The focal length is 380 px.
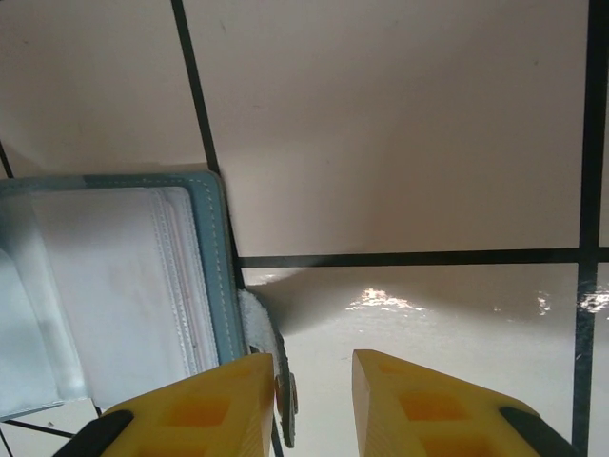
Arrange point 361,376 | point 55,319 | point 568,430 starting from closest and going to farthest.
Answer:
point 361,376 → point 568,430 → point 55,319

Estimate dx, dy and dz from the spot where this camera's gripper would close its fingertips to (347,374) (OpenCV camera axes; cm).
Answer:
(1.3, 1.3, 3.3)

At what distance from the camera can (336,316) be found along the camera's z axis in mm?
121

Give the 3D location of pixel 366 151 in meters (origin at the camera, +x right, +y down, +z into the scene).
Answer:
(0.017, -0.022, 0.101)

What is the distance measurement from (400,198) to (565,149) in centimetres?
3.9

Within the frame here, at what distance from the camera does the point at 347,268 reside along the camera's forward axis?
0.11 metres

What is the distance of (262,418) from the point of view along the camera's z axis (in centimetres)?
7.5

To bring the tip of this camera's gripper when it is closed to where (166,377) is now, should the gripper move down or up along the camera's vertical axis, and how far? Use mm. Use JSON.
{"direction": "down", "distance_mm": 23}

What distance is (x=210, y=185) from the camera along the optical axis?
0.387ft

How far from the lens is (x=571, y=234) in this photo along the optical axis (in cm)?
9.0

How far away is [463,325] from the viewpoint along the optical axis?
10.7 centimetres

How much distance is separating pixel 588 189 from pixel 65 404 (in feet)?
0.80

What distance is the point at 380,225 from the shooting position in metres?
0.11

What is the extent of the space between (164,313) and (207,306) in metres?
0.02

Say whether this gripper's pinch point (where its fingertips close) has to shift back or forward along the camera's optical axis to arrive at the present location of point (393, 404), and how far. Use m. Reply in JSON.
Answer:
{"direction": "back", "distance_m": 0.028}

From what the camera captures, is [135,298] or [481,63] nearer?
[481,63]

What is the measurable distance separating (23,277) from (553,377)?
0.635 ft

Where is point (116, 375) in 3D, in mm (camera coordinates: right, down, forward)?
(-79, 60, 157)

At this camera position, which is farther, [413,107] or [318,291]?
[318,291]

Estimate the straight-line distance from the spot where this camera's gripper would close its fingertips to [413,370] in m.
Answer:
0.03

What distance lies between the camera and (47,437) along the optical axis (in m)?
0.22

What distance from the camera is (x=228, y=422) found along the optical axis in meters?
0.06

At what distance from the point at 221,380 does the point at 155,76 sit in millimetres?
93

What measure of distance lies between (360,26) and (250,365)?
0.08 meters

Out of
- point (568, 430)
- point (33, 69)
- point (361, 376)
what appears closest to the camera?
point (361, 376)

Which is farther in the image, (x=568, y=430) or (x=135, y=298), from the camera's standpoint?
(x=135, y=298)

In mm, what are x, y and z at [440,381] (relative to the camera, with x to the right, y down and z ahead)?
(26, 29, 72)
